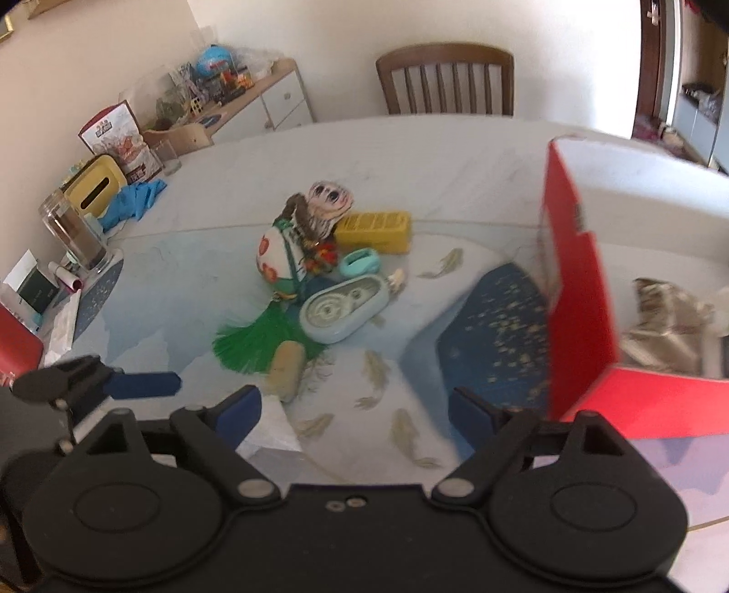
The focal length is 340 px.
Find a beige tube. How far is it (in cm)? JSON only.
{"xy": [286, 369], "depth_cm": 26.9}
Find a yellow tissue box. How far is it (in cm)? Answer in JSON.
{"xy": [95, 186], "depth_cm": 57.4}
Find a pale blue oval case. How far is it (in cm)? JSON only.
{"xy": [343, 310], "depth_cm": 29.1}
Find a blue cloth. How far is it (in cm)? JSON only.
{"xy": [135, 200], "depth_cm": 57.3}
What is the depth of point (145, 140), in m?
0.695
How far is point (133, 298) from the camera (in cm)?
41.3
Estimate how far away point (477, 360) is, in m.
0.251
